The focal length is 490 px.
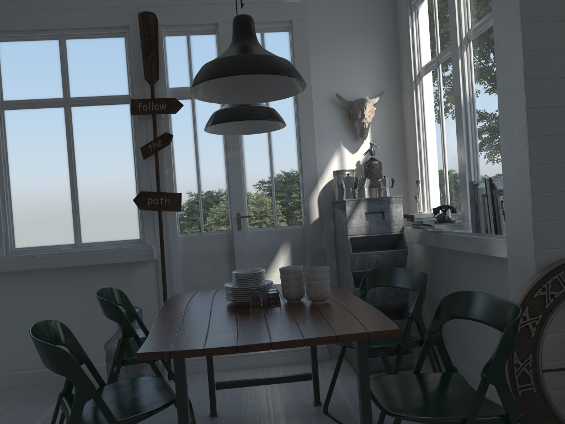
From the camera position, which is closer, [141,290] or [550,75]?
[550,75]

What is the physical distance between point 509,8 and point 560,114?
0.63 metres

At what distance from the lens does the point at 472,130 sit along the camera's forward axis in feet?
11.8

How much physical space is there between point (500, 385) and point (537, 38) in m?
1.77

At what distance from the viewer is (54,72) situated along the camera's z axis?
4649mm

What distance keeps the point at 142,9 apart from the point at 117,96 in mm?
852

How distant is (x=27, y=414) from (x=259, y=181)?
2787 millimetres

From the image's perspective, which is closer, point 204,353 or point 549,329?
point 204,353

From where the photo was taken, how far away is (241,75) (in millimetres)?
2899

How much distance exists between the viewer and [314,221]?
4.81 m

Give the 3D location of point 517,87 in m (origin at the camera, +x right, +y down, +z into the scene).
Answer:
(1.25, -0.71, 2.61)

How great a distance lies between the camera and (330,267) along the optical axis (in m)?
4.85

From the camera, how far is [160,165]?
4.67 meters

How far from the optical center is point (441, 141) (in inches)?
165

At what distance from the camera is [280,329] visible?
2231 mm

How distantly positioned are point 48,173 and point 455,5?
3.83 metres

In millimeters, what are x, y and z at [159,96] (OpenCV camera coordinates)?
(-1174, -1185, 4659)

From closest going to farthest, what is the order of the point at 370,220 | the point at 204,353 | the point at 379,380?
the point at 204,353, the point at 379,380, the point at 370,220

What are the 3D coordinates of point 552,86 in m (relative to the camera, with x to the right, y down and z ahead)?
(1.41, -0.70, 2.55)

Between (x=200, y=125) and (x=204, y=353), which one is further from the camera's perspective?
(x=200, y=125)

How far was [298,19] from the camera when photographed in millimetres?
4770

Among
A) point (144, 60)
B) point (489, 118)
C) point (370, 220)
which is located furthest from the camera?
point (144, 60)

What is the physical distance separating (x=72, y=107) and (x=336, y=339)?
12.4 feet
